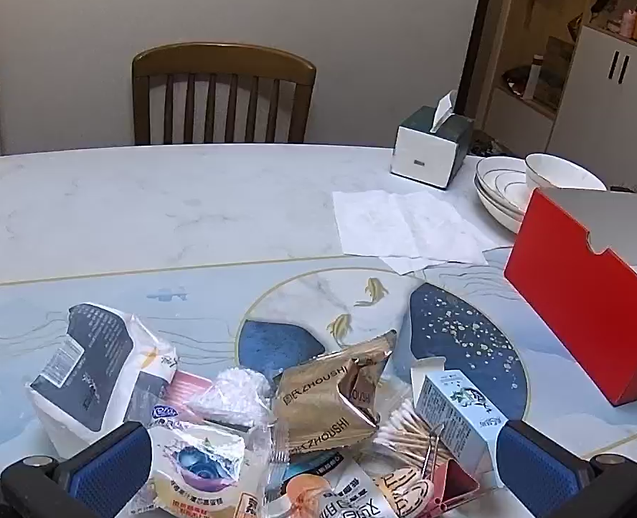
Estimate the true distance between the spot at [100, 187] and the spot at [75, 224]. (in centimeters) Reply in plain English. In the real scene, the spot at [100, 187] and the spot at [75, 224] are separated by 8.9 centimeters, point to point.
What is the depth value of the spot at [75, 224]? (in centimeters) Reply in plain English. The camera sees the spot at [75, 224] at a depth of 54.3 centimeters.
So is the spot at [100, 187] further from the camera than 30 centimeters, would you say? yes
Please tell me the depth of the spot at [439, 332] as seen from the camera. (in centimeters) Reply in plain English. Relative to the camera, the spot at [439, 332] sits at a depth of 47.3 centimeters.
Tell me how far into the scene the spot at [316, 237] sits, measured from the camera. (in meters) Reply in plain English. From the lens, the spot at [316, 237] is about 0.579 meters away.
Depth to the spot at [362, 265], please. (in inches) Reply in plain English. The spot at [362, 265] has a depth from the camera of 21.5 inches.
